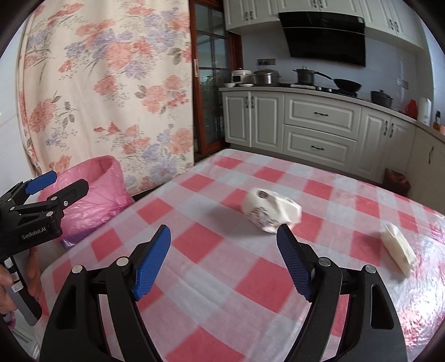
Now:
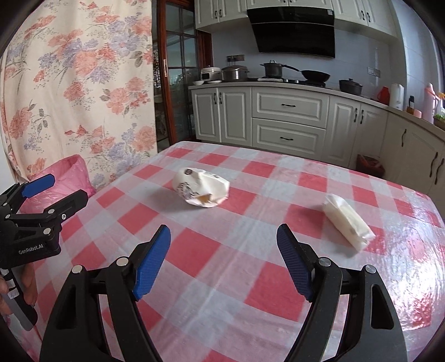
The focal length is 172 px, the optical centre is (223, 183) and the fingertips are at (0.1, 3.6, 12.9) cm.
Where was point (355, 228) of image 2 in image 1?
[407, 257]
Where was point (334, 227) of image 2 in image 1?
[389, 254]
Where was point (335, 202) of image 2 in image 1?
[393, 231]
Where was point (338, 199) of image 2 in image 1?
[394, 228]
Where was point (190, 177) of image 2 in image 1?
[266, 201]
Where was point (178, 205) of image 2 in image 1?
[245, 230]
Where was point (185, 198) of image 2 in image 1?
[262, 226]
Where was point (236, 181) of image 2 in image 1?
[301, 202]
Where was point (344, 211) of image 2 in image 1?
[399, 240]
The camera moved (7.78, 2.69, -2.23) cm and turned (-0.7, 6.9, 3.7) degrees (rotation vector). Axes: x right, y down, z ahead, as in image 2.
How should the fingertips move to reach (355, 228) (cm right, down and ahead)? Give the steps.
Same point in image 1: (407, 257)
Lens distortion: too large to triangulate
Depth ≈ 16.4 cm
Right of the camera ≈ 16.6 cm
Down from the camera ≈ 5.6 cm
From the fingertips = (right, down, depth) − fingertips = (16.6, 5.6, 16.4) − (0.1, 3.6, 12.9) = (16.5, 2.0, 3.5) cm
Would the fingertips close on that exact spot? no
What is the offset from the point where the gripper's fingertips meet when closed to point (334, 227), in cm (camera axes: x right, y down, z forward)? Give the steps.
Same point in image 1: (389, 254)
Lens distortion: too large to triangulate
Depth ≈ 20.0 cm
Right of the camera ≈ 15.6 cm
Down from the camera ≈ 6.1 cm
From the fingertips = (right, down, depth) − fingertips = (15.6, 6.1, 20.0) − (0.1, 3.6, 12.9) = (15.5, 2.5, 7.1) cm
Would the fingertips close on that exact spot? no
